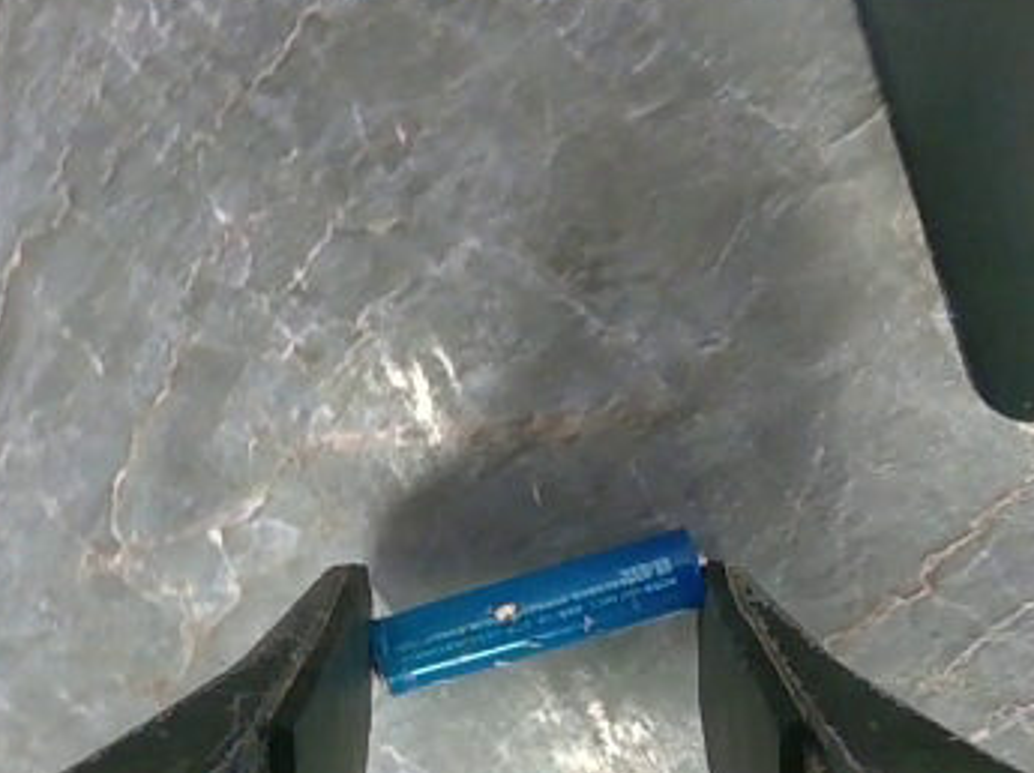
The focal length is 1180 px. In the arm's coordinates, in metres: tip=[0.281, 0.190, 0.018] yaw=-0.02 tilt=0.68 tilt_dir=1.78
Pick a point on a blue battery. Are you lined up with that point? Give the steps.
Blue battery: pixel (576, 600)
Spot straight below the gripper: (537, 603)
Offset right in the picture ≈ 0.006 m
Offset up in the picture ≈ 0.003 m
Picture right, in the arm's axes = (cos(yaw), sin(yaw)) = (cos(-0.02), sin(-0.02)) = (1.000, -0.020)
Picture up, in the arm's axes = (-sin(yaw), cos(yaw)) = (0.020, 1.000)
Move = offset right × picture right + offset up × picture up = 0.006 × (1.000, -0.020) + 0.003 × (0.020, 1.000) = (0.006, 0.003) m
Target = tip + move = (0.281, 0.190) + (0.006, 0.003) = (0.287, 0.193) m
Distance to move = √(0.006² + 0.003²) = 0.007 m
Lined up (within 0.02 m)? 0.007 < 0.02, so yes
